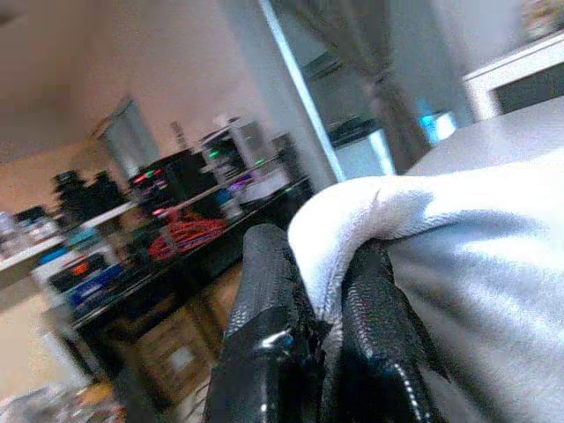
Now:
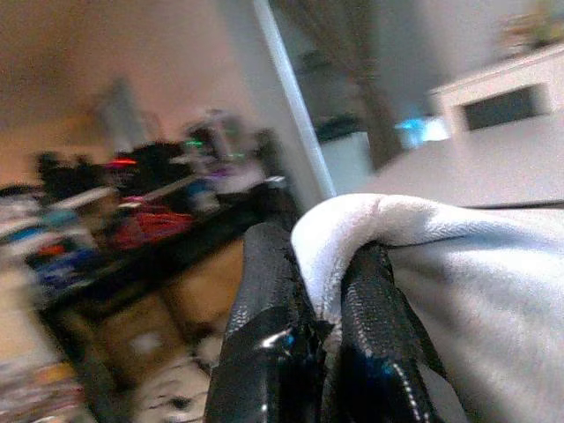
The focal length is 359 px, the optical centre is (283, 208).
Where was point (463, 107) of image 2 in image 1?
[496, 91]
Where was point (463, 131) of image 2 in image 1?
[496, 115]
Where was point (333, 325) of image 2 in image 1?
moved
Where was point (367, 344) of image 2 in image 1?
on the gripper
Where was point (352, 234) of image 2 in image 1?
moved
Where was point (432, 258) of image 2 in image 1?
moved
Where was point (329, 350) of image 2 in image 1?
on the gripper
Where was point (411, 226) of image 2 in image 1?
moved
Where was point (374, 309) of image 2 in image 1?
on the gripper
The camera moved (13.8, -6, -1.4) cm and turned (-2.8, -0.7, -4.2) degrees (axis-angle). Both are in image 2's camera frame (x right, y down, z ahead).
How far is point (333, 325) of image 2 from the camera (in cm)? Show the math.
Same point in image 1: it moved, so can't triangulate
Depth ~ 6.4 cm
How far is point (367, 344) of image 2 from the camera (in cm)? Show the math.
Same point in image 1: it moves with the camera, so can't triangulate
Depth ~ 5.7 cm
